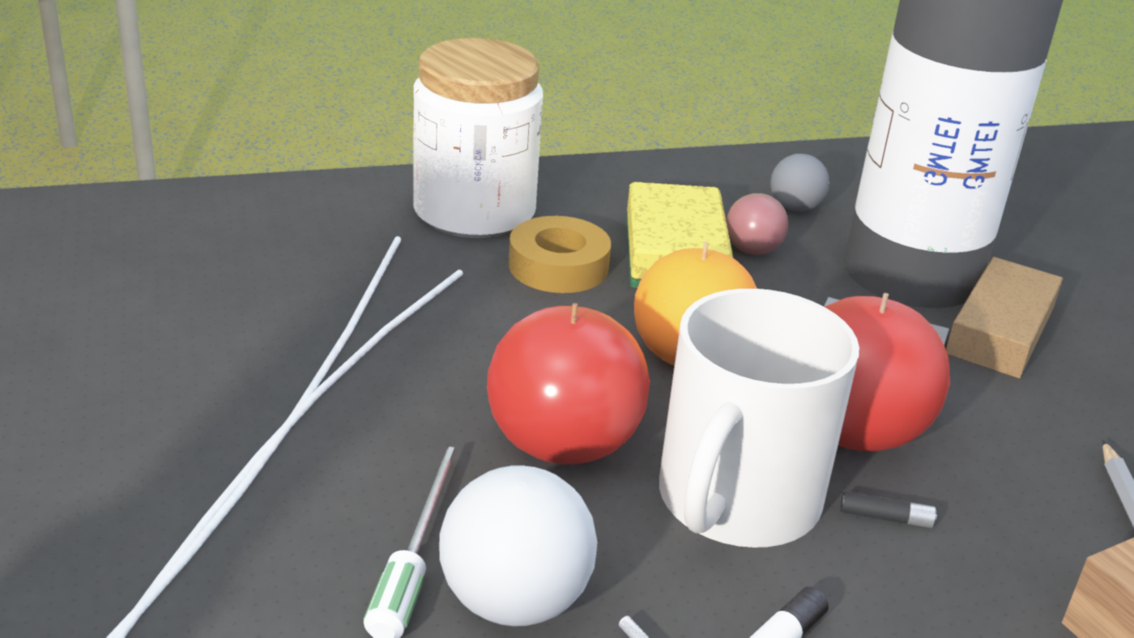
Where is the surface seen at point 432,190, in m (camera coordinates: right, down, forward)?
(-0.086, -0.081, 0.814)

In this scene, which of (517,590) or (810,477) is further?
(810,477)

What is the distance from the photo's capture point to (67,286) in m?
0.749

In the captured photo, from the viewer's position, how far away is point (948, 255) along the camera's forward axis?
0.775 meters

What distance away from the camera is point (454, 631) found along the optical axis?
0.545 metres

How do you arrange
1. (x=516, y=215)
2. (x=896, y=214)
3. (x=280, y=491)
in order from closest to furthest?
(x=280, y=491), (x=896, y=214), (x=516, y=215)

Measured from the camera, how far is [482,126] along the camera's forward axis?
2.561 ft

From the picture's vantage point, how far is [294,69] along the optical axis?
2648mm

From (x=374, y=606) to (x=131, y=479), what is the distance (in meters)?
0.157

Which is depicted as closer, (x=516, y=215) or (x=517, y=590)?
(x=517, y=590)

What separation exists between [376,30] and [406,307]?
222.8 centimetres

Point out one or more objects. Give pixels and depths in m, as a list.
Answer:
- ball [799, 182]: 0.865 m
- box [1003, 316]: 0.747 m

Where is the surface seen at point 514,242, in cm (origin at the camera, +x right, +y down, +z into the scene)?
(-3.2, -4.7, 79.0)

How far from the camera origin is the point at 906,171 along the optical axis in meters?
0.756

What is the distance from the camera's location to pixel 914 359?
24.66 inches

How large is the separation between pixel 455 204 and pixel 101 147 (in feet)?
5.509

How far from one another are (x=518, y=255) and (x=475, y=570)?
0.985ft

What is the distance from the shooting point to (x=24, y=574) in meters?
0.556
